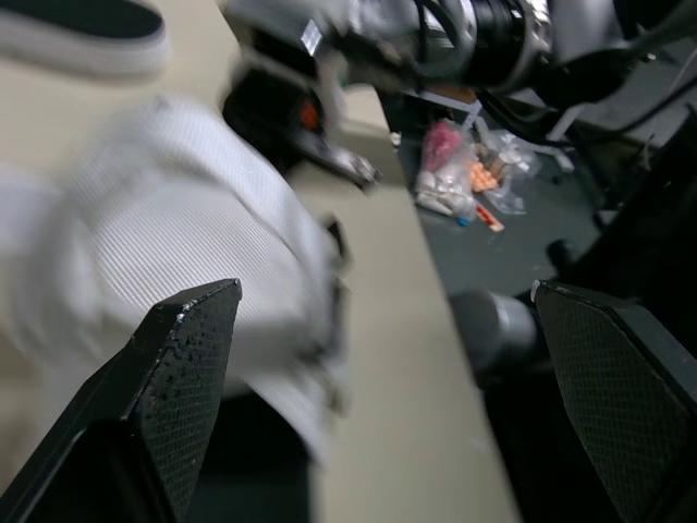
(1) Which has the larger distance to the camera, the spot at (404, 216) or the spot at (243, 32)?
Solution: the spot at (404, 216)
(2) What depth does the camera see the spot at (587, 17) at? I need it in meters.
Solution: 0.27m
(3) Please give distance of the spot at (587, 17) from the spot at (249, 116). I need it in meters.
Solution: 0.23m
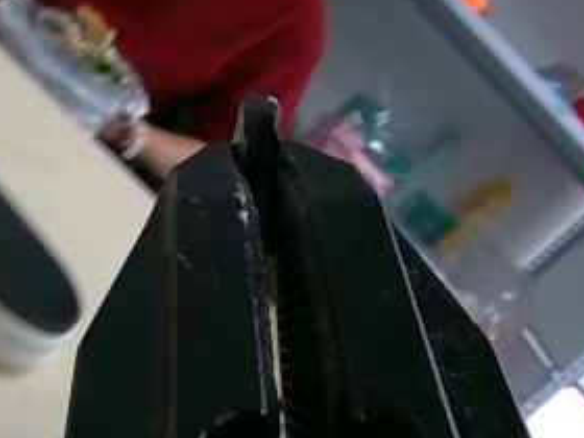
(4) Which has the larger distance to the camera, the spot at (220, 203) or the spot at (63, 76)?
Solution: the spot at (63, 76)
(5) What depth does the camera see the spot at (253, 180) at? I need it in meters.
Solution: 0.09m
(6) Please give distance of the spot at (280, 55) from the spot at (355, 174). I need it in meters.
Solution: 1.06m
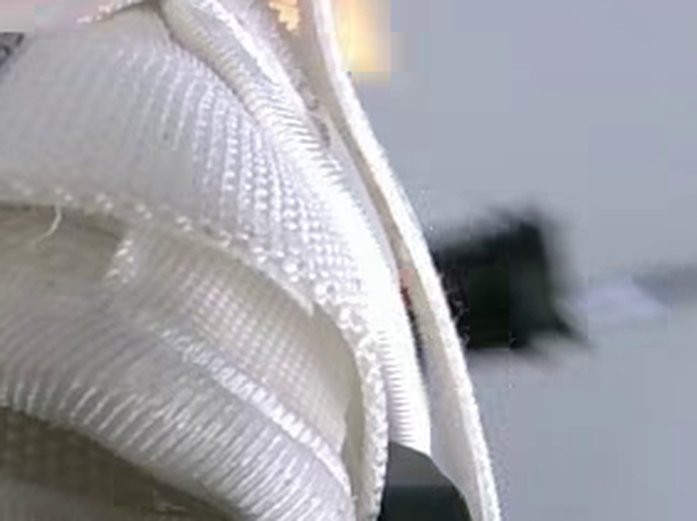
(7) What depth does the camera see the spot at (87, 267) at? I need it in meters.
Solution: 0.06m
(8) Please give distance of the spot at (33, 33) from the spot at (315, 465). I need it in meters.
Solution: 0.04m
